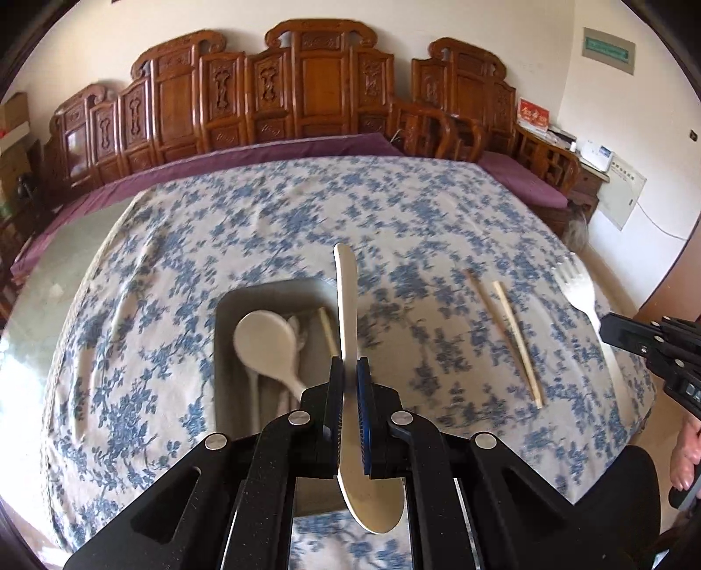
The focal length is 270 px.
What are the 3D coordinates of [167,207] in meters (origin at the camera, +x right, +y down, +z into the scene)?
(-0.390, -0.193, 0.453)

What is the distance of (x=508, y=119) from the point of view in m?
1.136

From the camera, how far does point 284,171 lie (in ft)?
1.828

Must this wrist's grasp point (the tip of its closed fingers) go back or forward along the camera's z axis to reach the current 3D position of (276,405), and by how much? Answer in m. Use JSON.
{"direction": "forward", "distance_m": 0.099}

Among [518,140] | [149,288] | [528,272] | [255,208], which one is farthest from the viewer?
[518,140]

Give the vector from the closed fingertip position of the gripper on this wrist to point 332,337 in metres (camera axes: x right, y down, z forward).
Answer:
(-0.018, 0.006, 0.147)

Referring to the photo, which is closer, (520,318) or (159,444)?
(159,444)

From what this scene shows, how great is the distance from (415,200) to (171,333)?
1.546ft

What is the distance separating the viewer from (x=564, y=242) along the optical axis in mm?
1304

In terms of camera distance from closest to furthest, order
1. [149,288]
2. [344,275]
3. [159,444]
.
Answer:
[344,275] < [159,444] < [149,288]

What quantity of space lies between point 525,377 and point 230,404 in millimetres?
313

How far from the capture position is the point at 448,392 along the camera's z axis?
247 millimetres

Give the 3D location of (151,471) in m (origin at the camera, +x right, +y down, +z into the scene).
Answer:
(-0.189, 0.164, 0.163)

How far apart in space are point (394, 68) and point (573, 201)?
49.26 inches

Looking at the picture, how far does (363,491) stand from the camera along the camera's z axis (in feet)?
0.308

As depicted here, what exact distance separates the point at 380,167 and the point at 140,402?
25.46 inches

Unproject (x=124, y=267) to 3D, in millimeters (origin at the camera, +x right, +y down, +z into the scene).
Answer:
(-381, -52, 335)

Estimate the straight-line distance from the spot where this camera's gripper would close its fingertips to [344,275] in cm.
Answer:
4.8

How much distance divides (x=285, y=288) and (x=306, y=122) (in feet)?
3.689

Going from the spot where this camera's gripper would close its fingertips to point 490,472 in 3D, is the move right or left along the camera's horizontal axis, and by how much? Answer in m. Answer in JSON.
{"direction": "right", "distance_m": 0.037}

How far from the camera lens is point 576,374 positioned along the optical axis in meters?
0.255

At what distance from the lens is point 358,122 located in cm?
108.9

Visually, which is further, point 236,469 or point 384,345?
point 384,345

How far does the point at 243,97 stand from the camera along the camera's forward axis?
2.959 feet

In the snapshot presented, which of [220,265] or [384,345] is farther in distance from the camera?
[220,265]

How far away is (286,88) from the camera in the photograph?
923 mm

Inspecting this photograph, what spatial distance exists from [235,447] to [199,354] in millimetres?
229
